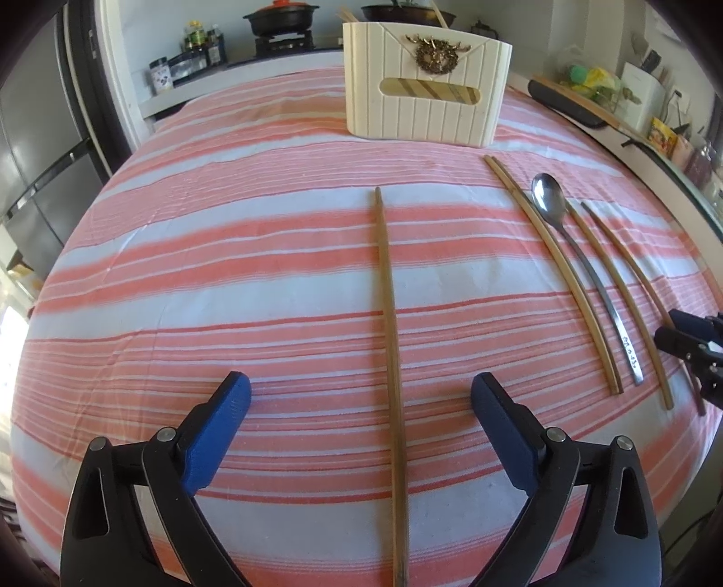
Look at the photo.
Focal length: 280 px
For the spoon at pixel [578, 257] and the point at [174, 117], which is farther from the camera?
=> point at [174, 117]
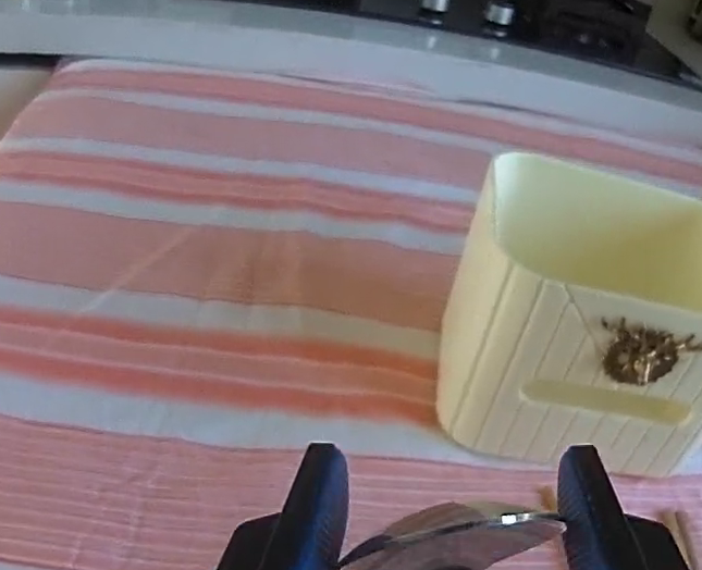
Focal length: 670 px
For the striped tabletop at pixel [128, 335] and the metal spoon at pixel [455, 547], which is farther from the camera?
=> striped tabletop
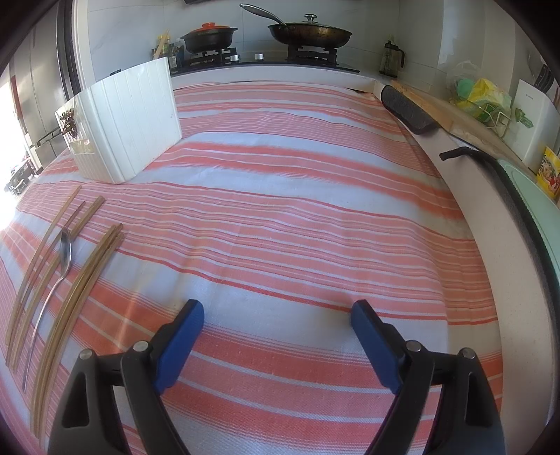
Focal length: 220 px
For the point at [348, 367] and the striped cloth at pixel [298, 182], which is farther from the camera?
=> striped cloth at pixel [298, 182]
